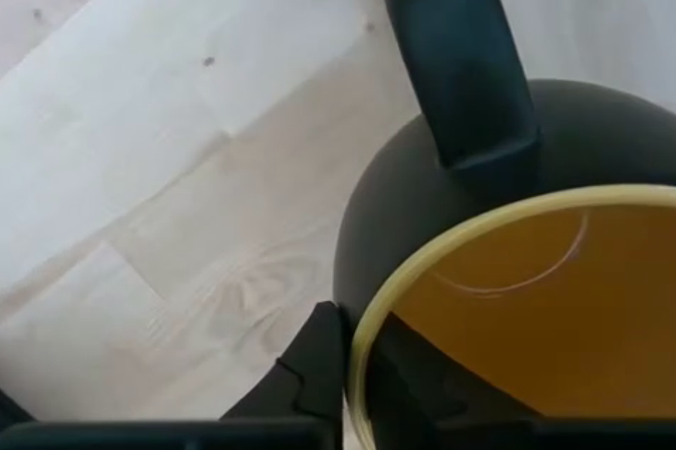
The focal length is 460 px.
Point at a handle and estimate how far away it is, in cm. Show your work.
Location: (450, 24)
Edges: (416, 95), (519, 61)
Size in pixels = sqrt((519 - 416)**2 + (95 - 61)**2) = 108 px
Actual size ~ 1.8 cm
Depth = focal length * actual size / size in pixels = 460 * 1.8 / 108 = 7.7 cm
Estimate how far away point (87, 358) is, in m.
0.279
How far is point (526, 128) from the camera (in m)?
0.080
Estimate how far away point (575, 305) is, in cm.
14.2
